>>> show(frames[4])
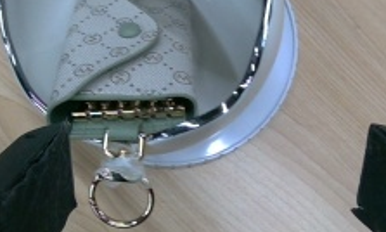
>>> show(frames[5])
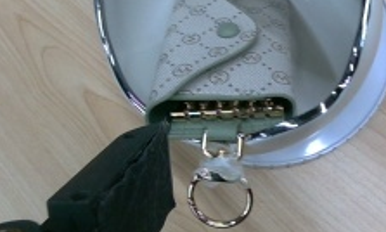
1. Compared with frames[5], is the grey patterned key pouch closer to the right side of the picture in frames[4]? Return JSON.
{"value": "no"}
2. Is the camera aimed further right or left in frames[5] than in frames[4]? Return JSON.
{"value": "left"}
